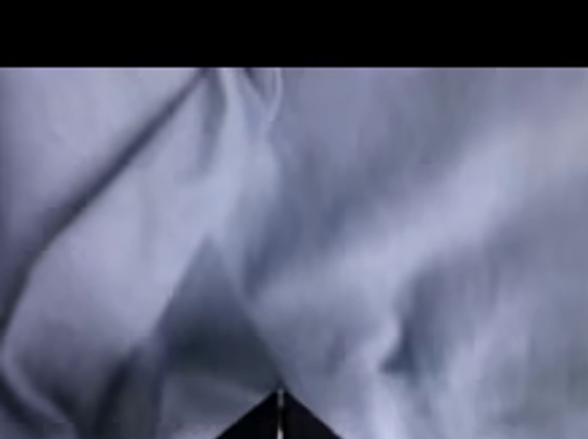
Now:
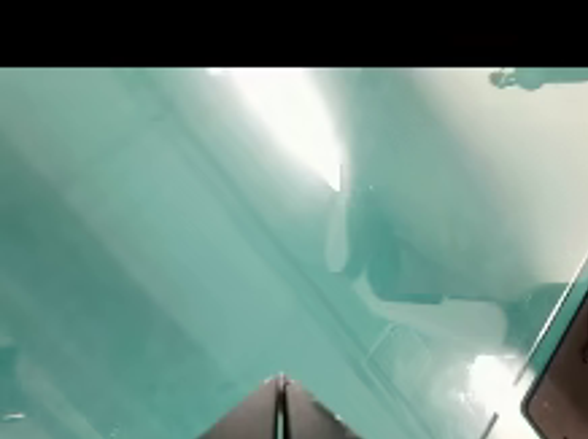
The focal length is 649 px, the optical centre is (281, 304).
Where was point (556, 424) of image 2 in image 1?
out of view
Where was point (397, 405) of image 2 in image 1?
out of view
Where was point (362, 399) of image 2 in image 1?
out of view
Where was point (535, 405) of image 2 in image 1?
out of view
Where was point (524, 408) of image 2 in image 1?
out of view
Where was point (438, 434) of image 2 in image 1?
out of view
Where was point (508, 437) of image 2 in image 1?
out of view
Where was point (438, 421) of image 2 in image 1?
out of view
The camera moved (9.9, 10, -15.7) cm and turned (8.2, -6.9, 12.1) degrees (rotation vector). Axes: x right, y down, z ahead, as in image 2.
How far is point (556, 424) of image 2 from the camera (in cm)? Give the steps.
Match in image 1: out of view, so can't triangulate
Depth by eye ~ 55.2 cm
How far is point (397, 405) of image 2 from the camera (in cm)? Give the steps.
Match in image 1: out of view, so can't triangulate
Depth by eye ~ 45.7 cm
